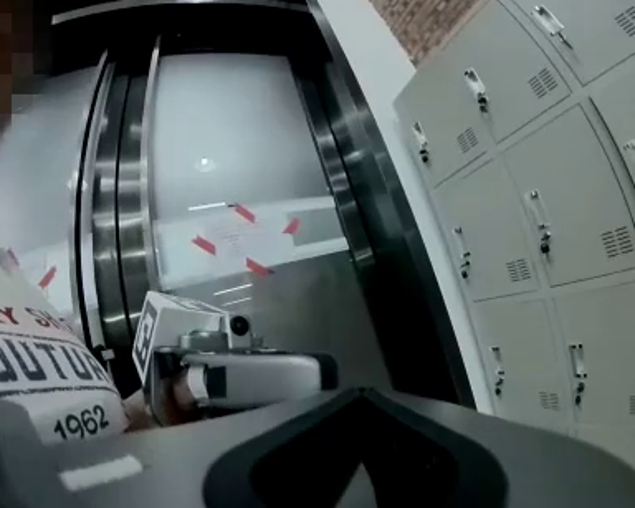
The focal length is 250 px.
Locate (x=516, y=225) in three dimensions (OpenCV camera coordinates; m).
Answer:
(0.568, -0.090, 0.576)

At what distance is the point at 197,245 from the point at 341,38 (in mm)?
1175

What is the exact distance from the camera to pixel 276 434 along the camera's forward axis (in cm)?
6.8

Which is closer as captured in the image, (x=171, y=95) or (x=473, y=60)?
(x=473, y=60)

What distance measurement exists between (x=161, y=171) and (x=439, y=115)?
1.028m

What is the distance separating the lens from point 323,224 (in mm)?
984

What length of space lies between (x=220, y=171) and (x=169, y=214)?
0.798ft

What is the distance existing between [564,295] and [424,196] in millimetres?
611

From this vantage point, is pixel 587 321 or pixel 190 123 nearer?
pixel 587 321

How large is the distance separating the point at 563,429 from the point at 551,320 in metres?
0.397

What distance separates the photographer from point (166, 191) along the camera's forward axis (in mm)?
859

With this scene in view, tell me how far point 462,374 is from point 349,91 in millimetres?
1175

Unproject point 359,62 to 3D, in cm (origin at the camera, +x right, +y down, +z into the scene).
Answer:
(16.2, -92.3, 103.3)

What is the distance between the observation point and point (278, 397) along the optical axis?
0.135m

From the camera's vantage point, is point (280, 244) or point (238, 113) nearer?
point (280, 244)

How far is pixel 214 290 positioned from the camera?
80.6cm

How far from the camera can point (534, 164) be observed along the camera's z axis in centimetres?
49.5

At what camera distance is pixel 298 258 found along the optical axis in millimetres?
917

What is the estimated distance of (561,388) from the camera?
464 mm

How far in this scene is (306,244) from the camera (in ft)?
3.089

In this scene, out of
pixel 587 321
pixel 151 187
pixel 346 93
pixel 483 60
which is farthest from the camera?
pixel 346 93

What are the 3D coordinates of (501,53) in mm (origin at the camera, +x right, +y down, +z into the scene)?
(498, -605, 493)

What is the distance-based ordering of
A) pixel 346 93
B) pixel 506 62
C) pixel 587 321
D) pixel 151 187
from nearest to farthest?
1. pixel 587 321
2. pixel 506 62
3. pixel 151 187
4. pixel 346 93
